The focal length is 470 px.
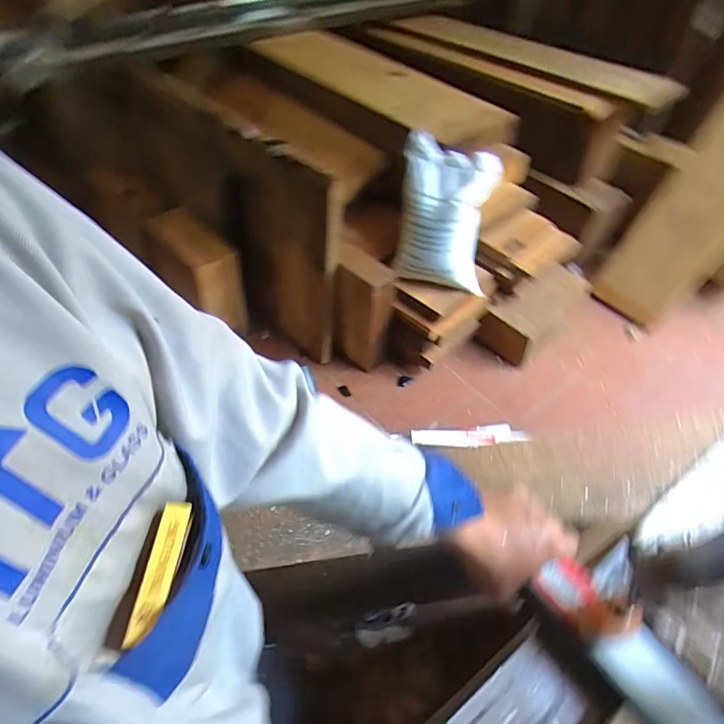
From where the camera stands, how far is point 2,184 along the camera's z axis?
0.601 ft

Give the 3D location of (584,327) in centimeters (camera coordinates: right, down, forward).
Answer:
(93.9, -14.7, 198.9)

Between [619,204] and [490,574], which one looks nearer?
[490,574]

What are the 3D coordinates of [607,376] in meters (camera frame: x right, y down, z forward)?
(1.040, 0.061, 2.001)

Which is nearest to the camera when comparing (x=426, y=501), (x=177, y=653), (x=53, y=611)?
(x=53, y=611)

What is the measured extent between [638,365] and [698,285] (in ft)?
1.371

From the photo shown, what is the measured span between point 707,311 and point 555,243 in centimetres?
82.3

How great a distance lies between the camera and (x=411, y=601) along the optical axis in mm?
1300

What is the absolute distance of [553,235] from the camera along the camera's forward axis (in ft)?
5.976

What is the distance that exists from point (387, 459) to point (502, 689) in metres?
0.272

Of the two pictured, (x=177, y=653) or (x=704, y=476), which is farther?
(x=704, y=476)

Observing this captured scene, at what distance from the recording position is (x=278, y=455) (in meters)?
0.348

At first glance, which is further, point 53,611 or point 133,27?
point 133,27

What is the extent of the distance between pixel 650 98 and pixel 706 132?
0.314 meters

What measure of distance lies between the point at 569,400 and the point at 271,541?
1.358 meters

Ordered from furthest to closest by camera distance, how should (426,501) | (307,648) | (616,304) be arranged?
(616,304) > (307,648) > (426,501)

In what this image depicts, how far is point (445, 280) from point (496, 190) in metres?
0.347

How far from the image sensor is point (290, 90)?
1992 mm

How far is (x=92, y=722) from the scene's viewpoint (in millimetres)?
179

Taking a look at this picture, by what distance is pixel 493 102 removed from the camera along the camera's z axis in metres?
1.780

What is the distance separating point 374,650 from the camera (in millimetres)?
1286

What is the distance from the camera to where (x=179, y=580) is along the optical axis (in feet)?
0.718

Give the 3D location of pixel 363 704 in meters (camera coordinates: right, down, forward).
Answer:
(0.004, 0.881, 1.214)
